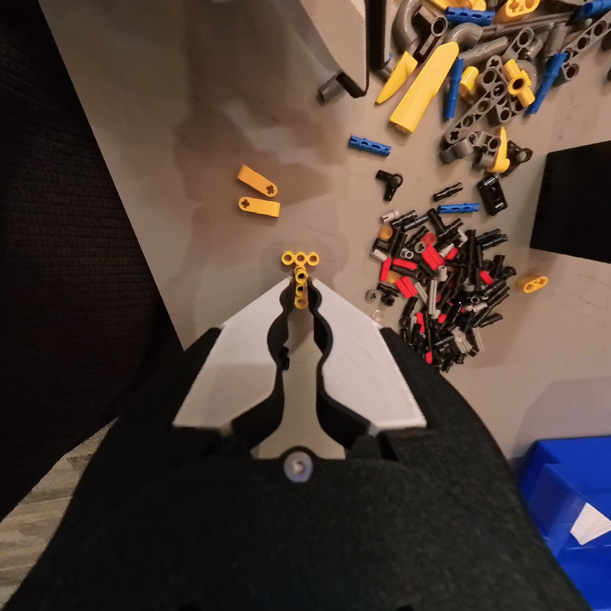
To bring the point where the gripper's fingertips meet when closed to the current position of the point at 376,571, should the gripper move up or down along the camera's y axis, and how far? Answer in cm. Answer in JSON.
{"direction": "down", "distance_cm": 5.6}

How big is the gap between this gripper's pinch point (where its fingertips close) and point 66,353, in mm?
156

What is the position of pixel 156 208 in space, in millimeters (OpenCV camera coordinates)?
(-90, -59, 154)

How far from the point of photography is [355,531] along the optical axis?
4.4cm

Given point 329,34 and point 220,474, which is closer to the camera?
point 220,474

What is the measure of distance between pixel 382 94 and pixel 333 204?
59 millimetres

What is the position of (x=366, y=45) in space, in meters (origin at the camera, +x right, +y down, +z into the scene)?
(0.021, -0.092, 0.090)

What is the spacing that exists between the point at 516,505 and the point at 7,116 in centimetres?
23.7

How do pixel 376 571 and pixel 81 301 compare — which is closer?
pixel 376 571

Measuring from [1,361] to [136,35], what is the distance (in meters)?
0.177

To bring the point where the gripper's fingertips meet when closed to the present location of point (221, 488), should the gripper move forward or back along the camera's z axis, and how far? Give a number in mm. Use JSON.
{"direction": "back", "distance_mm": 104}

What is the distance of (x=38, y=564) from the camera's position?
1.72 inches

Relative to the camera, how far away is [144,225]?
15.8 centimetres

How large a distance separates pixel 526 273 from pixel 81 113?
0.294 m

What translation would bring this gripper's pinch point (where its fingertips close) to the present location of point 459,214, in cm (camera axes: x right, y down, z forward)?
(9.8, -4.4, 1.0)

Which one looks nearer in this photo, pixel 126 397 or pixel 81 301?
pixel 81 301

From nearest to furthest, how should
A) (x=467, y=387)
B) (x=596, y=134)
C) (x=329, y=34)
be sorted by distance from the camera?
(x=329, y=34) → (x=596, y=134) → (x=467, y=387)

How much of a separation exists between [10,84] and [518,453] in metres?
0.444

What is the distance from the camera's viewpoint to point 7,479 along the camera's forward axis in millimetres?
149

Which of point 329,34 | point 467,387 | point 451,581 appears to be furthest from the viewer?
point 467,387

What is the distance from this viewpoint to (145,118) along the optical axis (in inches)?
5.43

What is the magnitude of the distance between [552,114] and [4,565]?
9.068 ft

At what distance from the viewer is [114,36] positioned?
125 mm

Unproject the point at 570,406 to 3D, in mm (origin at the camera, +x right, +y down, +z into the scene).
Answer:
(235, 89, 227)

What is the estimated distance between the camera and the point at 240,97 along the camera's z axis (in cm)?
13.6

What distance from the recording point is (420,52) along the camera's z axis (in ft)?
0.416

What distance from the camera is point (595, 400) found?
22.5cm
